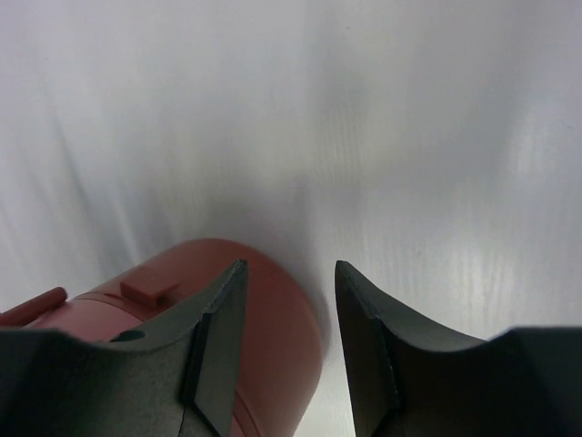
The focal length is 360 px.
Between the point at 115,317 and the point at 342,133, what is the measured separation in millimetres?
135

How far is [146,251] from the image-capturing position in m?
0.289

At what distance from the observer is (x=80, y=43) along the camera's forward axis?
9.54 inches

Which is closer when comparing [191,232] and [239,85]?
[239,85]

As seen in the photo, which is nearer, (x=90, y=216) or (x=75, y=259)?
(x=90, y=216)

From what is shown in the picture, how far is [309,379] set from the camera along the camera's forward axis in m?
0.206

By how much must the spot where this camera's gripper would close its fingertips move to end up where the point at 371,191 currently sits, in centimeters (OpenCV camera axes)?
(4.2, -3.6, 4.0)

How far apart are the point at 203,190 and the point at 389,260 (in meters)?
0.129

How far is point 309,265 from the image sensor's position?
22.3cm

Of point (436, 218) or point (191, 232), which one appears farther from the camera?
point (191, 232)

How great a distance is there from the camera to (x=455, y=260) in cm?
18.2

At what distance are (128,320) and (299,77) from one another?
140 mm

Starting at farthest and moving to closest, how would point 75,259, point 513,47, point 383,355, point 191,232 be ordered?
point 75,259
point 191,232
point 513,47
point 383,355

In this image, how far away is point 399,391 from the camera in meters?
0.061

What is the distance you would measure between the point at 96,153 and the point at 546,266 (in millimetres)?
301

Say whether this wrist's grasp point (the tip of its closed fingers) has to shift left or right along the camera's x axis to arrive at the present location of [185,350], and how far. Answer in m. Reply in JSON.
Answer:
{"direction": "left", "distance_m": 0.019}

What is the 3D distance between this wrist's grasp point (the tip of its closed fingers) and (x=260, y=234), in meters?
0.086

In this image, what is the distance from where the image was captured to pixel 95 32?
23.4cm

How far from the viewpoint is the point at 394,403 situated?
65mm

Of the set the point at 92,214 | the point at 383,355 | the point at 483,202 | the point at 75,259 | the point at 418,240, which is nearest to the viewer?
the point at 383,355

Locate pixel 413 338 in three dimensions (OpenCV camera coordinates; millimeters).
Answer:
(23, 23, 70)

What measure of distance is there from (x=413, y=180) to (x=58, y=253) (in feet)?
1.135

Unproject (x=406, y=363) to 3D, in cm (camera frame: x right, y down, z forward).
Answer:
(1.8, 2.3, 5.7)

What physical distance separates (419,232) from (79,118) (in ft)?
0.848

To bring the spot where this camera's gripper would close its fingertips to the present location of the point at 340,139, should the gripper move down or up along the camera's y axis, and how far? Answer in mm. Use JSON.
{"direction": "up", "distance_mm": 63}

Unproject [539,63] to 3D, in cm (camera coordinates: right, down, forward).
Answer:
(9.8, -6.3, 14.0)

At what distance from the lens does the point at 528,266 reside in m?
0.168
